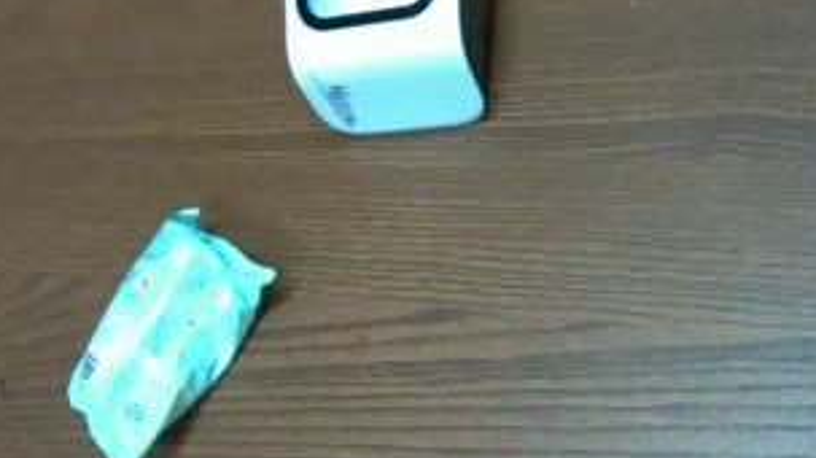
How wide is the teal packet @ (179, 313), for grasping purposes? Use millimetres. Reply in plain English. The real width of the teal packet @ (179, 313) is roughly 70 millimetres.
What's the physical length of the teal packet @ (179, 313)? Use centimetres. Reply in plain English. The maximum extent of the teal packet @ (179, 313) is roughly 12.2 centimetres.
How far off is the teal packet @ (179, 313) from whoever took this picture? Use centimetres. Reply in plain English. From where the picture was taken, the teal packet @ (179, 313) is about 44.1 centimetres away.
